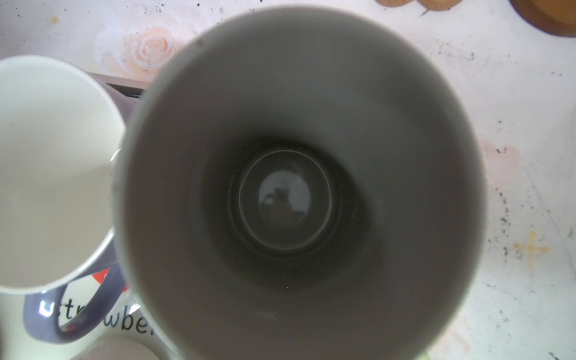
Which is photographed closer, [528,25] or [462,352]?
[462,352]

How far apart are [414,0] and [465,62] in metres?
0.062

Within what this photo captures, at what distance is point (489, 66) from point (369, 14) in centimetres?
10.2

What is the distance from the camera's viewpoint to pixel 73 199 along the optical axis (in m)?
0.138

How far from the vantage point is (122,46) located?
18.3 centimetres

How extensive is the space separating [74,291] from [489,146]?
13.31 inches

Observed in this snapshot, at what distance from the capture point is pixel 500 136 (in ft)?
0.590

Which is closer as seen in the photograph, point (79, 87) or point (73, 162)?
point (79, 87)

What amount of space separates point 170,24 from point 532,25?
288 mm

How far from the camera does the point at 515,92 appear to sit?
0.600ft

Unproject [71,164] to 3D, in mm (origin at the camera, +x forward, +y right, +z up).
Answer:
(139, -139, 9)

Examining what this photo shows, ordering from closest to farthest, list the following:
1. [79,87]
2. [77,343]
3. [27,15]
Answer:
[79,87], [77,343], [27,15]

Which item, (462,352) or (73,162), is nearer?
(73,162)

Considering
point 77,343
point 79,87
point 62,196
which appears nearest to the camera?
point 79,87

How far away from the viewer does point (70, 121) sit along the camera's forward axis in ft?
0.402

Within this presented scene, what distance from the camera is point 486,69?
18.4 cm

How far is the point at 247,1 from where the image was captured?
0.614 ft

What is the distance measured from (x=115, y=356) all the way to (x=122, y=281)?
0.160 ft

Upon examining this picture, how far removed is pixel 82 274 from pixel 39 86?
0.266 ft

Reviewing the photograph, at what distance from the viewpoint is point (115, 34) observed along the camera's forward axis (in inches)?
7.24

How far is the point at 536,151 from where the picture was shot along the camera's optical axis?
17.9cm

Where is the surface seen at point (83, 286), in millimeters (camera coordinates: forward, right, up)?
(165, -158, -77)

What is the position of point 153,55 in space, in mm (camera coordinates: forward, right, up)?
(183, -110, 95)
